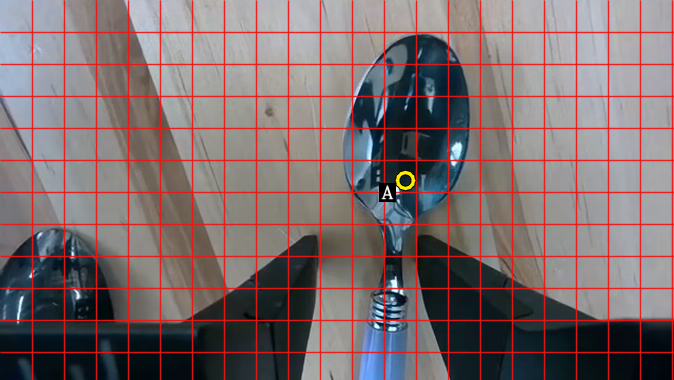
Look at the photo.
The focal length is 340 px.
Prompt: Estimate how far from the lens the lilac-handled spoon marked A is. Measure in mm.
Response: 91

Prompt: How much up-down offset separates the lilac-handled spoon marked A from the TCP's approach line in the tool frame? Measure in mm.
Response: 27 up

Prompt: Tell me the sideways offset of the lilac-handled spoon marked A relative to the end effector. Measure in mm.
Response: 8 to the right

